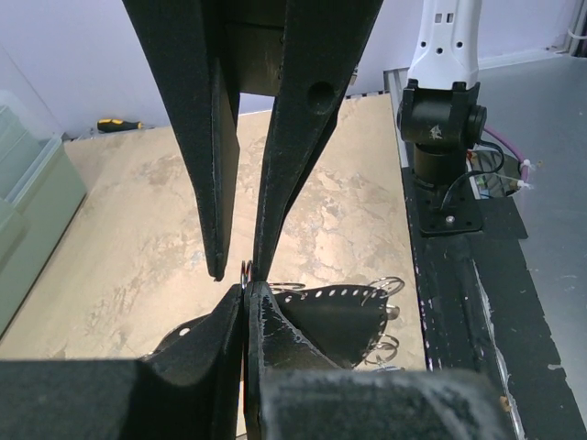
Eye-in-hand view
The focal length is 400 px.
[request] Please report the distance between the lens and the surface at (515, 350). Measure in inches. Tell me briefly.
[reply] Its depth is about 14.7 inches.
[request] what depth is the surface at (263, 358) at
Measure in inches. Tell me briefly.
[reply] I'd estimate 3.1 inches.
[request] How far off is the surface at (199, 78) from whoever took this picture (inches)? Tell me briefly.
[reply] It's roughly 4.1 inches from the lens.
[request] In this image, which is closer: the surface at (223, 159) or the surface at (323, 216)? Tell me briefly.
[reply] It looks like the surface at (223, 159) is nearer.
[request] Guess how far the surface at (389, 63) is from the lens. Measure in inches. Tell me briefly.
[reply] 28.8 inches or so.
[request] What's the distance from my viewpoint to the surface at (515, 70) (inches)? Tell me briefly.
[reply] Its depth is about 26.2 inches.
